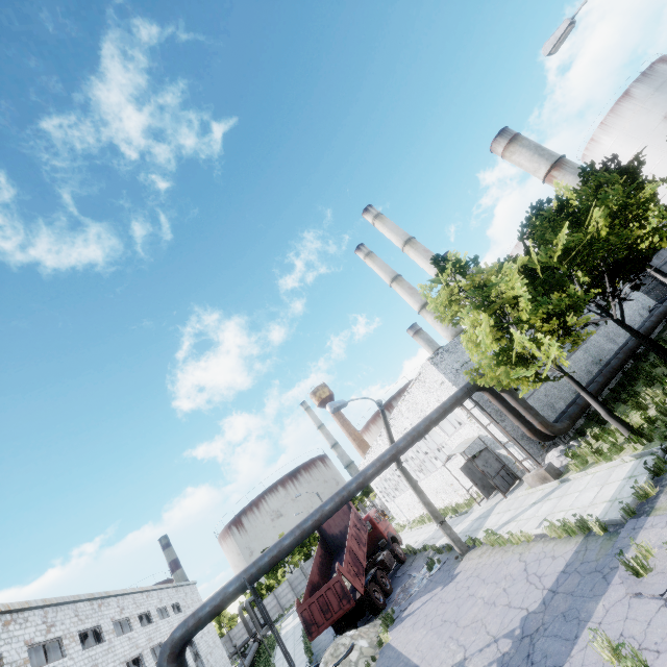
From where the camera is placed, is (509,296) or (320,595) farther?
(320,595)

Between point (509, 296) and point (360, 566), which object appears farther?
point (360, 566)

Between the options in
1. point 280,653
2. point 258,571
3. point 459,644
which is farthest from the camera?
point 280,653

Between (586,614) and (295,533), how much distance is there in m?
8.73

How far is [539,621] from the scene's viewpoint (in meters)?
7.73

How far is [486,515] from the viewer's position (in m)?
17.7

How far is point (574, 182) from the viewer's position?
6606 centimetres

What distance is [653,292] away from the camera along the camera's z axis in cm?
2766

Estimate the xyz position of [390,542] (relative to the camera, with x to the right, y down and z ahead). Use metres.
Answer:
(3.82, 14.07, 22.45)

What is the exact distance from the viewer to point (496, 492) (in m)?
19.9

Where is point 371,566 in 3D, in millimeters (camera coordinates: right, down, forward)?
(2299, 14078, 20156)

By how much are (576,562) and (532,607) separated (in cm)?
161

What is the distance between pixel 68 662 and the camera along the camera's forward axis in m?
17.3

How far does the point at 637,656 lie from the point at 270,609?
69781 millimetres

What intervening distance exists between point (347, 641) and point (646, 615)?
12513 mm

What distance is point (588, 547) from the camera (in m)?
8.69

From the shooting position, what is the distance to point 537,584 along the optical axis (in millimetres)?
9031

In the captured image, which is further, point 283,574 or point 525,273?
point 283,574

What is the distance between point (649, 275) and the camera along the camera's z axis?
27.3m

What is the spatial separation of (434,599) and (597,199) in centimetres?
1902

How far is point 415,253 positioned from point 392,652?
3911 centimetres

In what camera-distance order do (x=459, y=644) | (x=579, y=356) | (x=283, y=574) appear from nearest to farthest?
(x=459, y=644) < (x=579, y=356) < (x=283, y=574)

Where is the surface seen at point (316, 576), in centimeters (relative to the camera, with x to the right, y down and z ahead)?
(-99, 1407, 1928)
